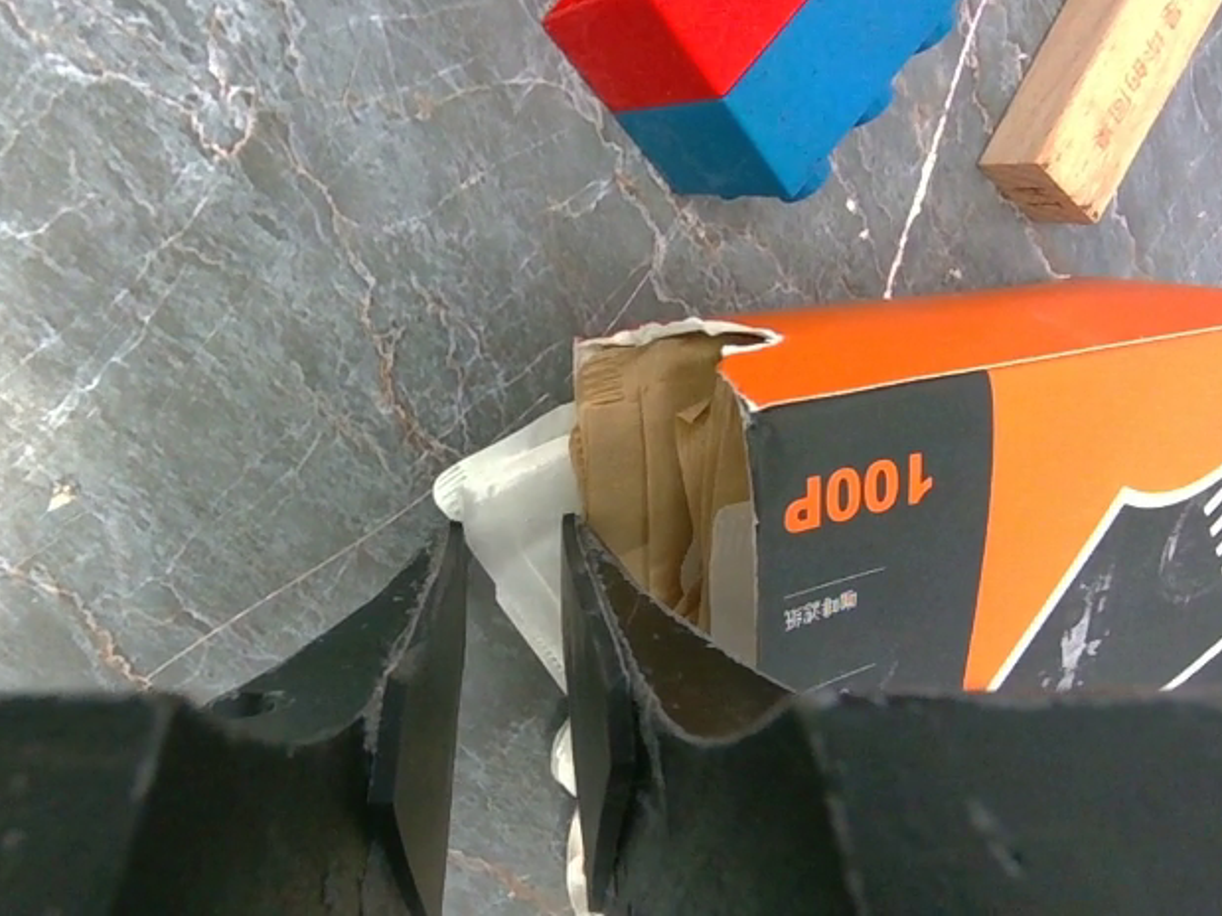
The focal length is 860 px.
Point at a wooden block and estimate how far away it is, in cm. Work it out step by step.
Pixel: (1138, 12)
Opposite edges: (1045, 43), (1162, 109)
Size in pixels = sqrt((1162 - 1045)^2 + (109 - 43)^2) = 134 px
Real size: about 2.8 cm
Depth = focal length * real size / size in pixels = 860 * 2.8 / 134 = 18.0 cm
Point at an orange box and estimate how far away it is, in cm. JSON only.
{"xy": [1027, 457], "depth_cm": 12.8}
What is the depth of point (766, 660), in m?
0.119
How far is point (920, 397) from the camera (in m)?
0.118
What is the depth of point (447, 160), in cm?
13.5
